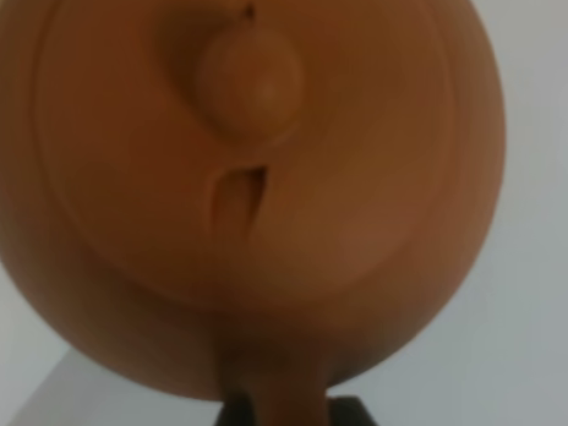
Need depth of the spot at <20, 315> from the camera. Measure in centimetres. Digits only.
31.9

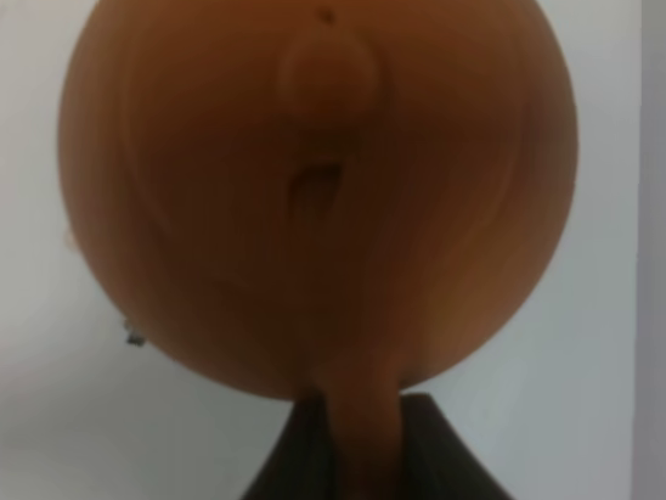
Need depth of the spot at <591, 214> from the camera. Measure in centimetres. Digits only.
36.5

